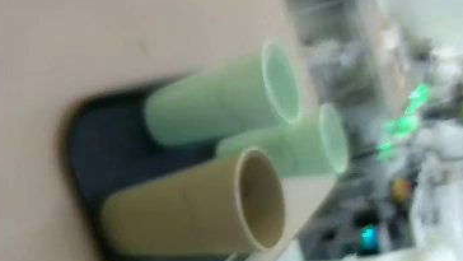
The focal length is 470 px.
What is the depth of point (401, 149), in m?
2.118
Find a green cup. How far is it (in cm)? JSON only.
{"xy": [244, 94], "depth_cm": 43.2}
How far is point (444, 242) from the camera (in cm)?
210.4
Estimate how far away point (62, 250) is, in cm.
39.8
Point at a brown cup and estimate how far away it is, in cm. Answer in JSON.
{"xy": [221, 206], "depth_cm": 34.6}
